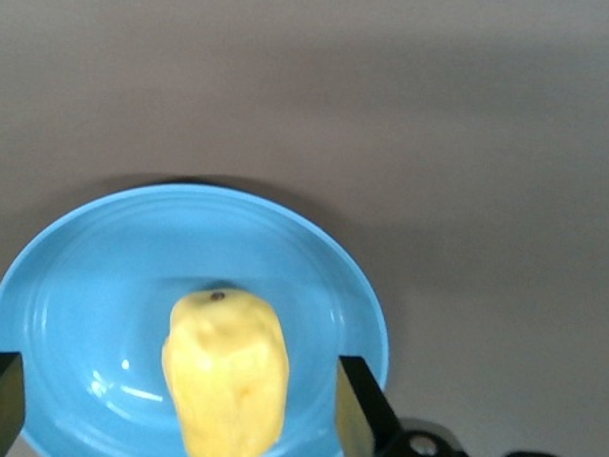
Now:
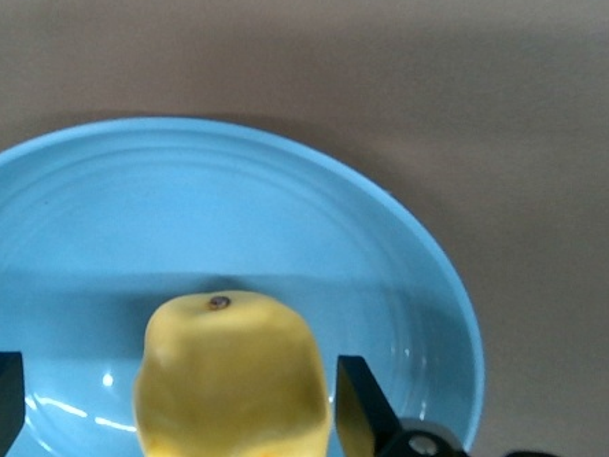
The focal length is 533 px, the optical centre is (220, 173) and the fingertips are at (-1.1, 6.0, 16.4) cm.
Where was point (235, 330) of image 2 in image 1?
[226, 312]
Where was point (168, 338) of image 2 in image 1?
[185, 319]
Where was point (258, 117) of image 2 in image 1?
[246, 180]
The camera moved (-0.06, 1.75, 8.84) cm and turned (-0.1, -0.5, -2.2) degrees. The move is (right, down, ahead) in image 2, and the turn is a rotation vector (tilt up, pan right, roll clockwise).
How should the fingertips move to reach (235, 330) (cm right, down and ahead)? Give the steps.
In image 1: (226, 312)
Lens distortion: small
Corrected for the turn = (226, 312) rotated by (0.1, 0.5, 2.2) degrees = (225, 311)
Disparity in y = 311 − 330 = -19 px
Pixels from centre = 311 − 173 = 138 px
Depth = (focal length × move down − pixels from centre × move ahead) / disparity = (533 × 1.75 − 138 × 8.84) / (-19) = (932.75 − 1219.92) / (-19) = -287.17 / (-19) = 15.1 cm
Right of the camera = (x − centre x) × depth / focal length = (235 − 220) × 15.1 / 533 = 0.4 cm
Down from the camera = (y − centre y) × depth / focal length = (330 − 173) × 15.1 / 533 = 4.4 cm
From the fingertips = (right, down, depth) − fingertips = (0.4, 4.4, 15.1) − (-1.1, 6.0, 16.4) = (1.5, -1.6, -1.3) cm
If I closed now, would that point be between the fingertips? maybe
